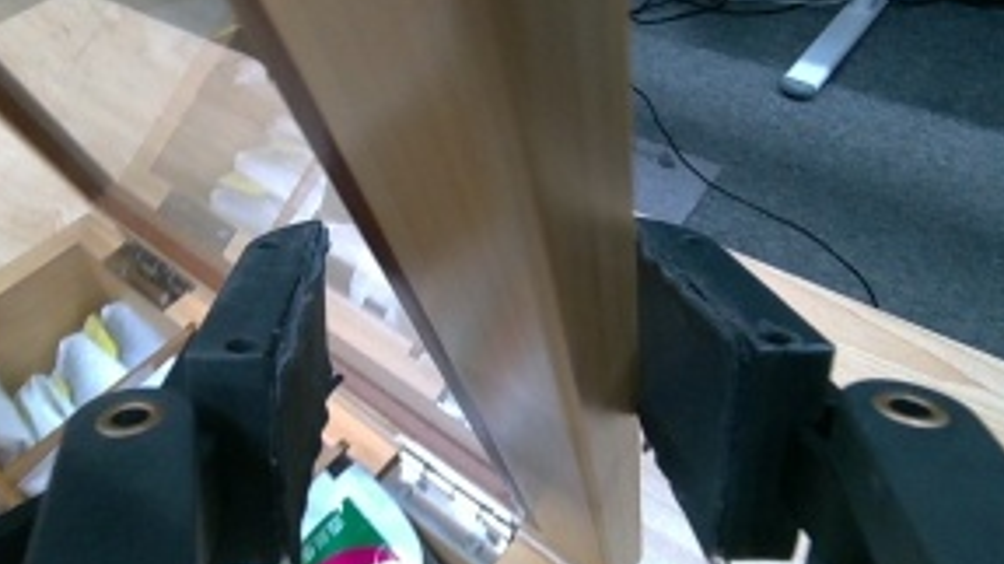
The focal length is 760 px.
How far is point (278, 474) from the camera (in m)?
0.072
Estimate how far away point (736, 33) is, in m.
1.690
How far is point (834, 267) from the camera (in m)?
1.200
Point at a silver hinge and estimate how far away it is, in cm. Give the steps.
Position in the image: (442, 499)
Edges: (396, 469), (507, 549)
Size in the image = √((507 − 396)² + (549 − 469)²) = 137 px
Actual size ≈ 3.6 cm
Depth = focal length × actual size ÷ size in the image = 760 × 3.6 ÷ 137 = 20.0 cm
